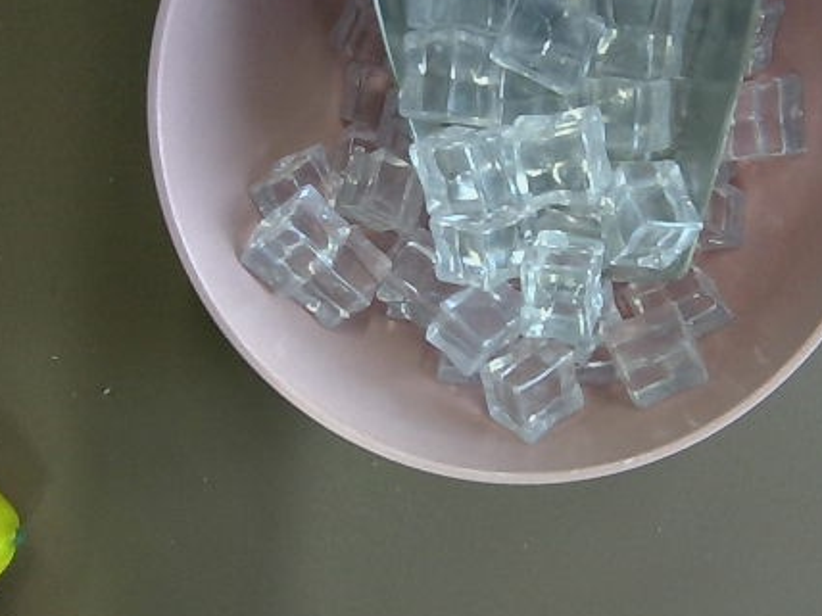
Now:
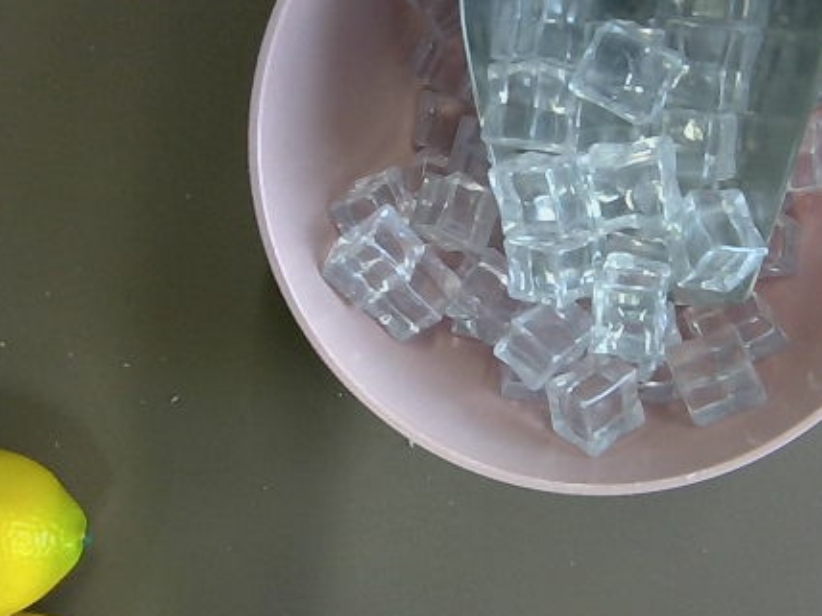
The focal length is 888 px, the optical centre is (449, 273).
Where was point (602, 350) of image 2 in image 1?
[535, 332]
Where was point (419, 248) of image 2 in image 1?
[344, 230]
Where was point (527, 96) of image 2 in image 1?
[443, 67]
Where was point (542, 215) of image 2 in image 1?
[465, 194]
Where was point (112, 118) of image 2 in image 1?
[26, 99]
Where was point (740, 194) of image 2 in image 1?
[675, 165]
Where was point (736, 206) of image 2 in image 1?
[671, 178]
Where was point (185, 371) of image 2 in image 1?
[116, 362]
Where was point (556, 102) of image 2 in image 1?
[477, 73]
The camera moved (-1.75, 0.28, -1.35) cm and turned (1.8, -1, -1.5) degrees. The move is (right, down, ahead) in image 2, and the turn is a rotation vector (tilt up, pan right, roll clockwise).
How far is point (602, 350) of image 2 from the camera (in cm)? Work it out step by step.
Match in image 1: (535, 332)
Lens distortion: small
Without the rotation = (535, 332) rotated by (-1.8, 1, 1.5) degrees = (549, 363)
Disparity in x = 549 - 602 = -53 px
Pixels from centre = 549 - 449 = 100 px
Depth = (focal length * move right - pixels from centre * move ahead) / disparity = (888 * (-1.75) - 100 * (-1.35)) / (-53) = (-1554 - (-135)) / (-53) = -1419 / (-53) = 26.8 cm
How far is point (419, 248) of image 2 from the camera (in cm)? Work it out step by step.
Match in image 1: (344, 230)
Lens distortion: small
Without the rotation = (344, 230) rotated by (-1.8, 1, 1.5) degrees = (361, 255)
Disparity in x = 361 - 419 = -58 px
Pixels from centre = 361 - 449 = -88 px
Depth = (focal length * move right - pixels from centre * move ahead) / disparity = (888 * (-1.75) - (-88) * (-1.35)) / (-58) = (-1554 - 118.8) / (-58) = -1672.8 / (-58) = 28.8 cm
